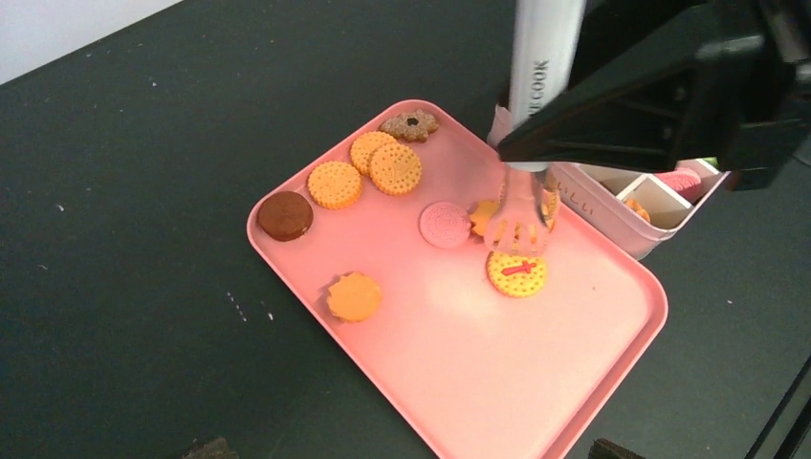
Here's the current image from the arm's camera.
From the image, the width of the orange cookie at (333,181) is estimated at 4.8 cm.
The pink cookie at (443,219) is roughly 4.4 cm across.
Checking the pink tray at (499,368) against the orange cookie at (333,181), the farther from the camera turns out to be the orange cookie.
